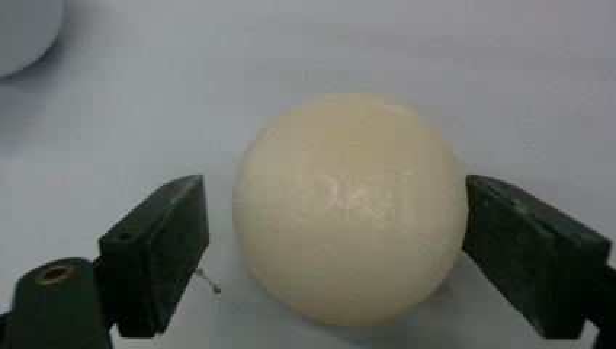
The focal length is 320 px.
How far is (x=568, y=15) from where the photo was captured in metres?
0.13

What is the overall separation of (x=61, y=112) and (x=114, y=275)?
0.12 metres

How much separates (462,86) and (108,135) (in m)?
0.15

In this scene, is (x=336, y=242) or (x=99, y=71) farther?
(x=99, y=71)

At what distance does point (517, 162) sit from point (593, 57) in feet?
0.17

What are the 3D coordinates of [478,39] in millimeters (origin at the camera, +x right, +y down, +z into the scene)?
(70, -55, 129)

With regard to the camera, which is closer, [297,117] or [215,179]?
[297,117]

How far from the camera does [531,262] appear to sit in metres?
0.06

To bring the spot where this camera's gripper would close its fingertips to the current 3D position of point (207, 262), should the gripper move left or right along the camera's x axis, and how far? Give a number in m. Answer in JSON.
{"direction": "left", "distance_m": 0.046}

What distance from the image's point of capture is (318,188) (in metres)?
0.07

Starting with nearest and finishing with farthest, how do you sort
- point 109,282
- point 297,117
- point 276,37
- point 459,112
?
point 109,282 → point 297,117 → point 459,112 → point 276,37

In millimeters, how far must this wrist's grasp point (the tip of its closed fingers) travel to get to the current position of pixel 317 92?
45

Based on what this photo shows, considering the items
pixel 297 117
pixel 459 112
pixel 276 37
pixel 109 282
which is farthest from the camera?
pixel 276 37

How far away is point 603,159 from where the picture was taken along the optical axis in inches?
4.26

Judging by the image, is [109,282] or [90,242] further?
[90,242]

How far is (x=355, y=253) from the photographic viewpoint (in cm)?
7.8

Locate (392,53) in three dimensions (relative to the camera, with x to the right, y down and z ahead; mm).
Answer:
(36, -51, 132)

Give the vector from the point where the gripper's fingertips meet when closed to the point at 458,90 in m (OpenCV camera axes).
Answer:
(0.050, -0.039, 0.011)

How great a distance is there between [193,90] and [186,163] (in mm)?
35

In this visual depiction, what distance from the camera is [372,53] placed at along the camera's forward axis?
0.13 metres

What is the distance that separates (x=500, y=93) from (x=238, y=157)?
105 mm

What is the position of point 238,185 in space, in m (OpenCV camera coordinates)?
(-0.019, 0.003, 0.087)

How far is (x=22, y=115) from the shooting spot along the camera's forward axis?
0.15m

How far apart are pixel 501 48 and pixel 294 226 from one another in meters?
0.11

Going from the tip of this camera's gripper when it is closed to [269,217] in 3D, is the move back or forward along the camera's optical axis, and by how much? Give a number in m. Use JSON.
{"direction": "back", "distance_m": 0.029}

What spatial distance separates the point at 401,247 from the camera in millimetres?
79

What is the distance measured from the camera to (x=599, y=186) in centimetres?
10.6
